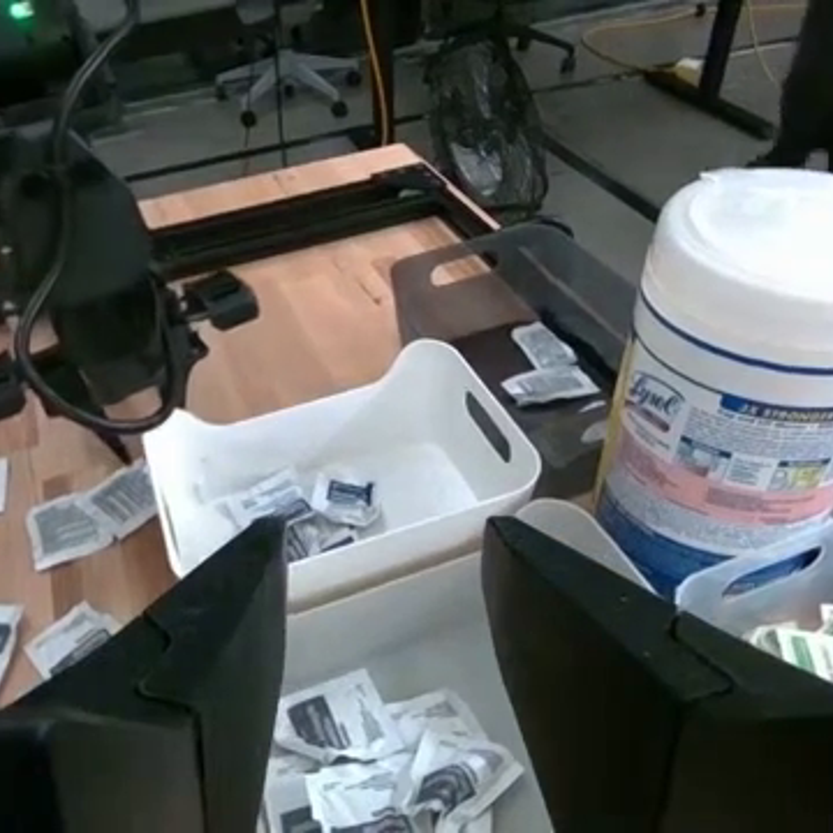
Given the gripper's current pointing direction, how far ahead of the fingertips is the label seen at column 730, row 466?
about 188 millimetres
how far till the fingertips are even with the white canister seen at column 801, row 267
about 173 millimetres
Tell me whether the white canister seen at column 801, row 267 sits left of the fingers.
no
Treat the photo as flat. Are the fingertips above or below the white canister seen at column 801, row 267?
below
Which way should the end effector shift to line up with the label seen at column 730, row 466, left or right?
right
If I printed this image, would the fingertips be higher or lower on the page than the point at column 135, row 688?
higher
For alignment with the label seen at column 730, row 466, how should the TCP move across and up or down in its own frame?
159 millimetres right, then 73 millimetres down
